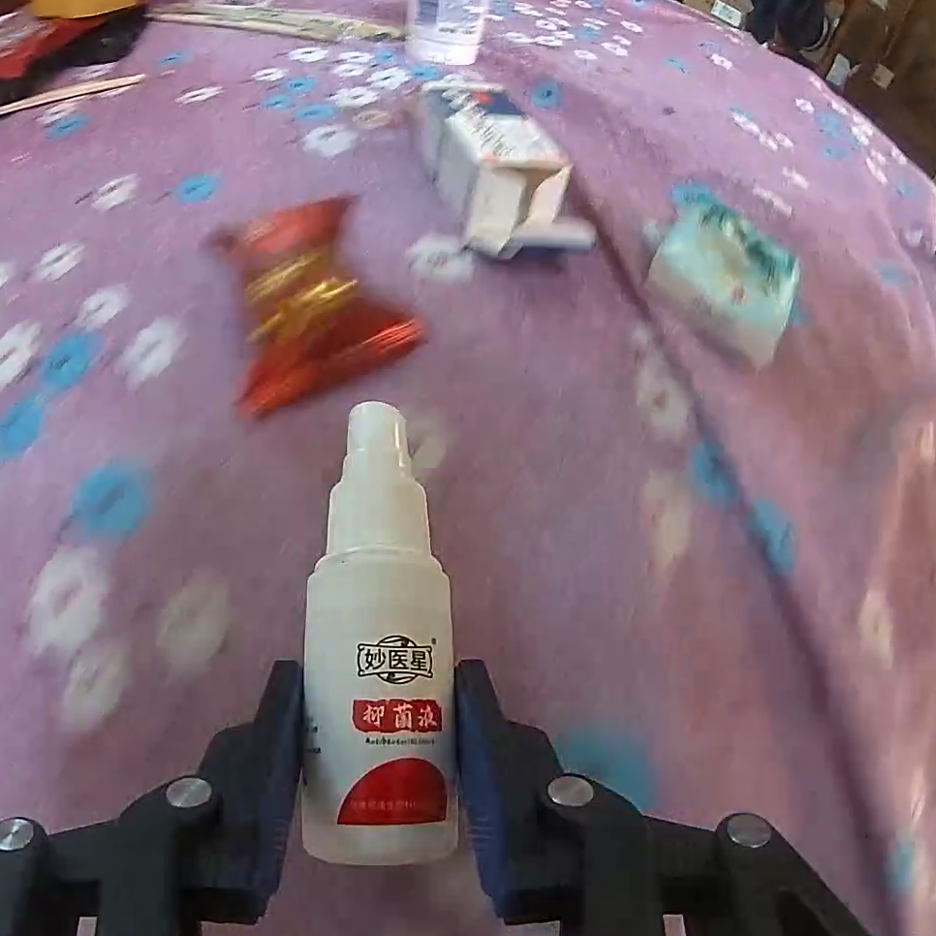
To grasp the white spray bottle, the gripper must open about 2.8 cm.
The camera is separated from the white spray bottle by 9.4 cm.
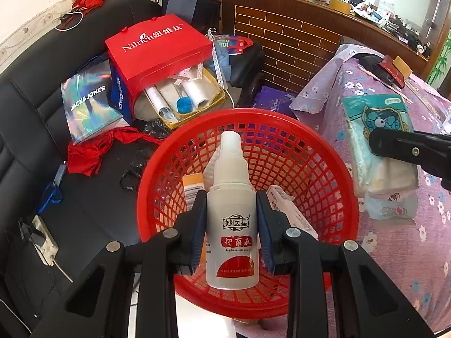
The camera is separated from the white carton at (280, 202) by 22.2 cm.
